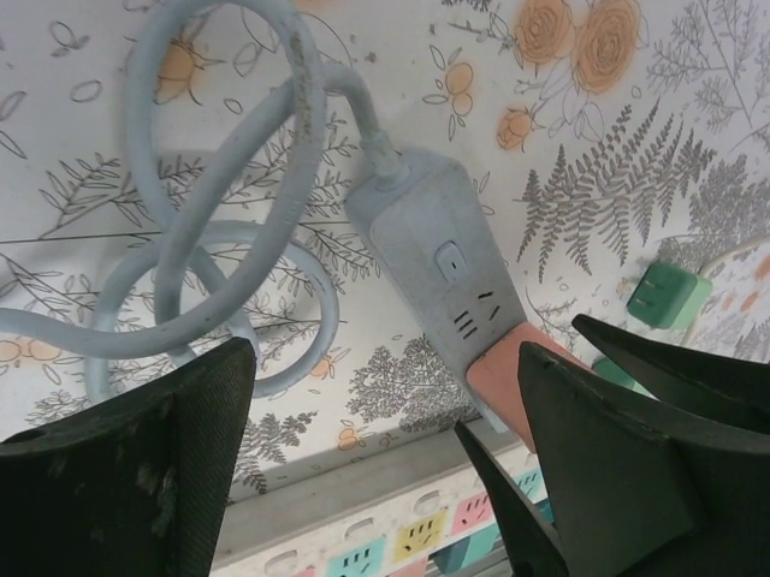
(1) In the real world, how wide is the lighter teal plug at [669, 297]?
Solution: 4.6 cm
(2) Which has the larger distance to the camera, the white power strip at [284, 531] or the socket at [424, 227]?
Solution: the white power strip
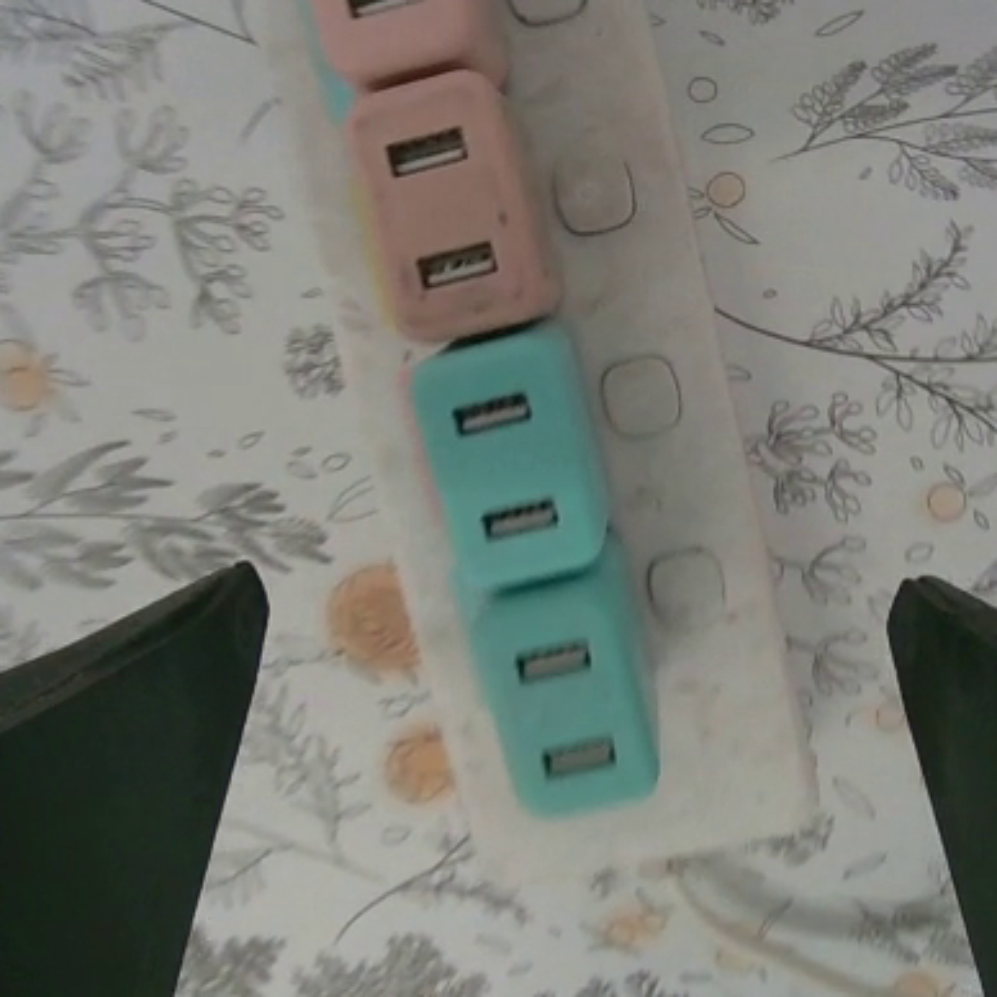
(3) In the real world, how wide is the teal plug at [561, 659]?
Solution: 2.7 cm
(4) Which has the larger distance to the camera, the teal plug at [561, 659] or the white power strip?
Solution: the white power strip
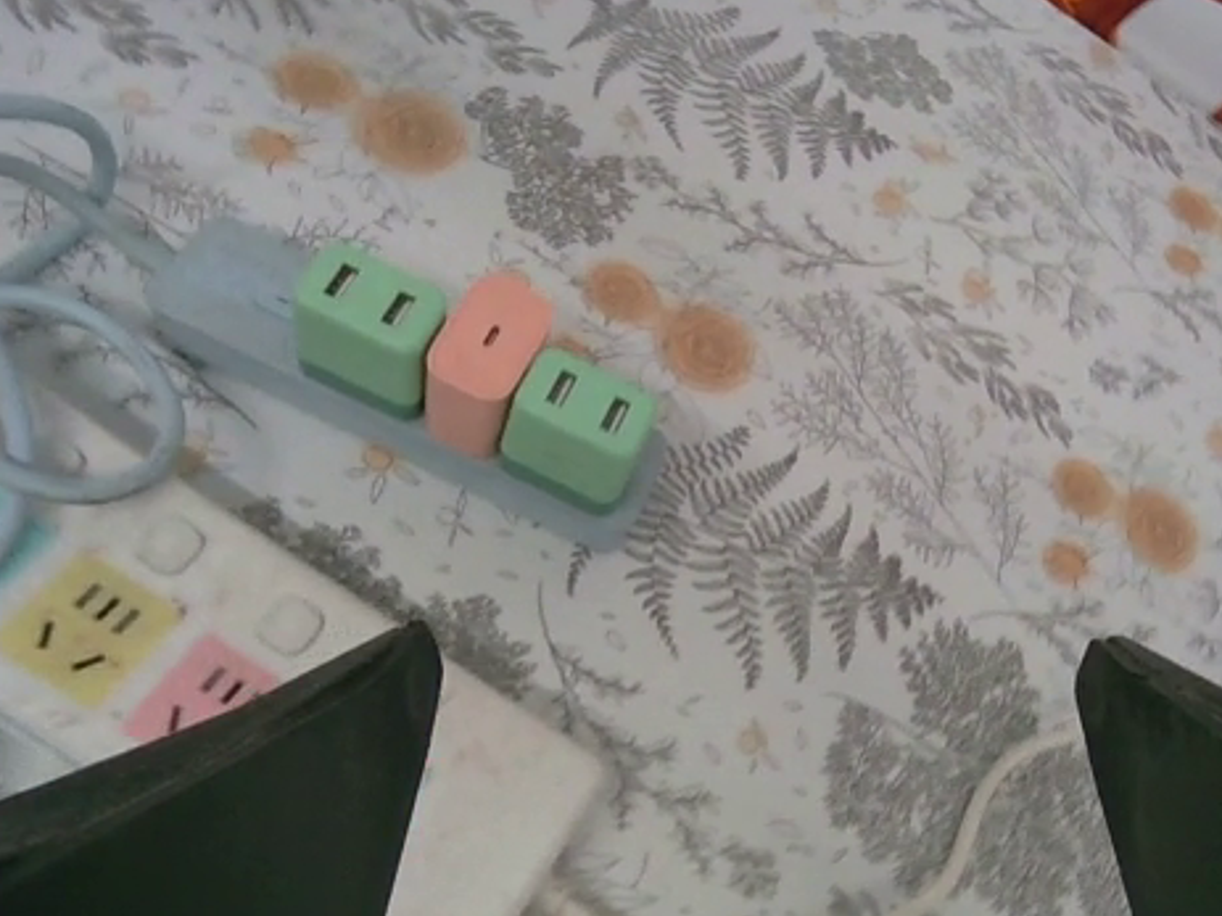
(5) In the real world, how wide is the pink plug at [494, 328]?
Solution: 2.7 cm
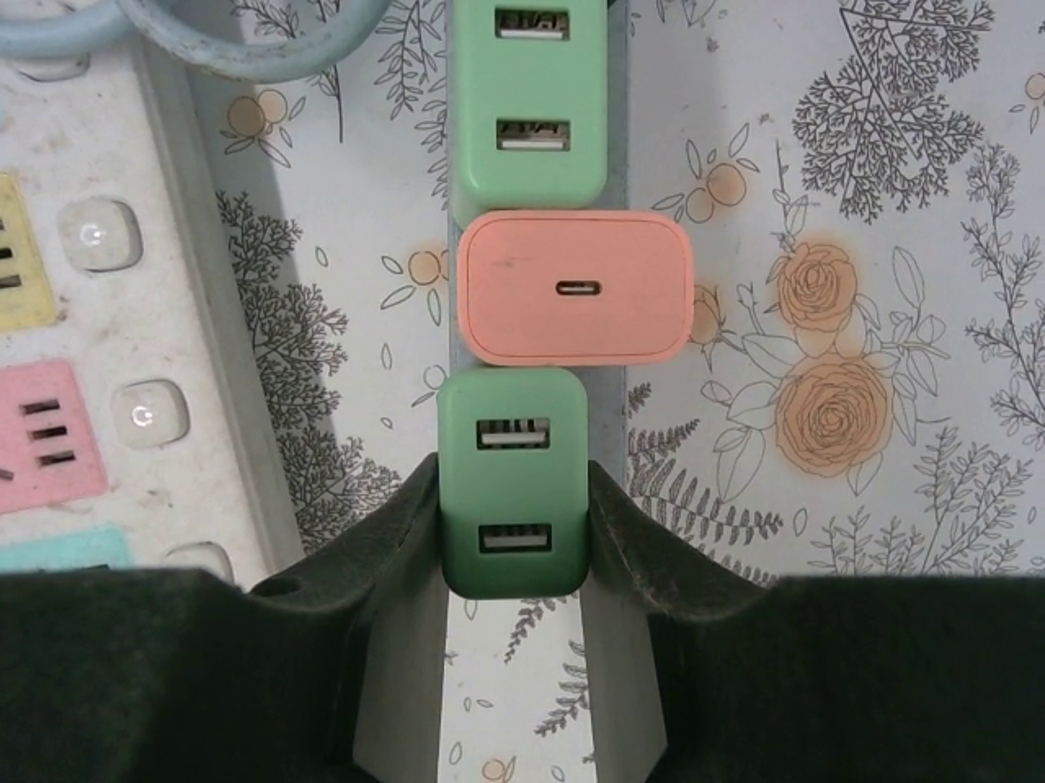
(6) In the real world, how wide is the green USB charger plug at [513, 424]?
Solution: 2.6 cm
